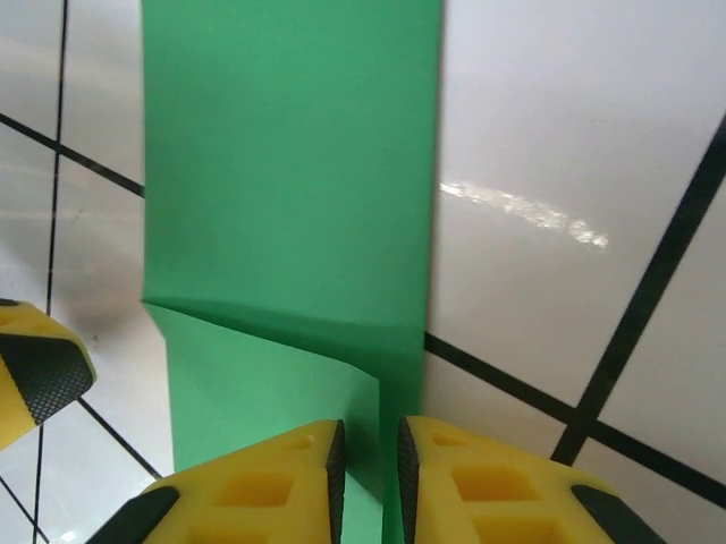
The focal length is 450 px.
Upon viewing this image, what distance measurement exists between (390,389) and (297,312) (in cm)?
3.2

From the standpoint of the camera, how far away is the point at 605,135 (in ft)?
0.250

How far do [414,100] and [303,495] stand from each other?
0.077m

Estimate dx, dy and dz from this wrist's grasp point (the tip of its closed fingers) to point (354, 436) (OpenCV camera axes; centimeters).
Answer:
(-0.4, 0.6, 2.0)

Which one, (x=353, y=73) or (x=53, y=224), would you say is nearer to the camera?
(x=353, y=73)

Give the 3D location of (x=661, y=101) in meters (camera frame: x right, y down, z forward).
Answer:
(0.048, -0.028, 0.071)

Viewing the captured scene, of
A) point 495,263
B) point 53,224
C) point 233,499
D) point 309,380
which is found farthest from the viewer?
point 53,224

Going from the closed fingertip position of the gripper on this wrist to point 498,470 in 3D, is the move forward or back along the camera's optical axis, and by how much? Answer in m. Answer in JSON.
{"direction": "back", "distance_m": 0.023}

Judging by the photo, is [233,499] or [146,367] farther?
[146,367]

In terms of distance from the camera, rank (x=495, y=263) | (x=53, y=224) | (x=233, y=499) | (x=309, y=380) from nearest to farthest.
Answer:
(x=233, y=499) < (x=495, y=263) < (x=309, y=380) < (x=53, y=224)

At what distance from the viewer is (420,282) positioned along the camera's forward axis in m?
0.098

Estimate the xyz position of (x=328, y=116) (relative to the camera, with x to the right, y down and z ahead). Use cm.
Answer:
(-0.8, -3.8, 10.5)

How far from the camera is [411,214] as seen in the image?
97mm

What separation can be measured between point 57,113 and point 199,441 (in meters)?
0.135

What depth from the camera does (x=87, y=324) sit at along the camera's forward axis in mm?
179

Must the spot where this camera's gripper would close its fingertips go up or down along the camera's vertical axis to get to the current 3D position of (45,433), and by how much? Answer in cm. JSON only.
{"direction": "down", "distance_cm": 4.2}

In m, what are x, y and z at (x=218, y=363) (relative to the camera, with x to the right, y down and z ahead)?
(-0.044, 0.027, 0.138)

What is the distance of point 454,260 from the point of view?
9.4 cm

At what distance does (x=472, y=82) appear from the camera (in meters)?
0.087

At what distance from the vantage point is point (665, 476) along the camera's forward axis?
0.078 m

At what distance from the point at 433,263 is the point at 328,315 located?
3.2 centimetres

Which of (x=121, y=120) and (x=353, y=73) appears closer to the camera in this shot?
(x=353, y=73)

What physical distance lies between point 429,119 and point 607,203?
0.038 metres

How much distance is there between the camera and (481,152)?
3.45 inches

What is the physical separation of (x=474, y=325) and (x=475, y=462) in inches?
1.20

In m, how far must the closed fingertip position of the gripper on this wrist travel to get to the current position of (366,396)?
0.017

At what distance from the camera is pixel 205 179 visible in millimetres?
131
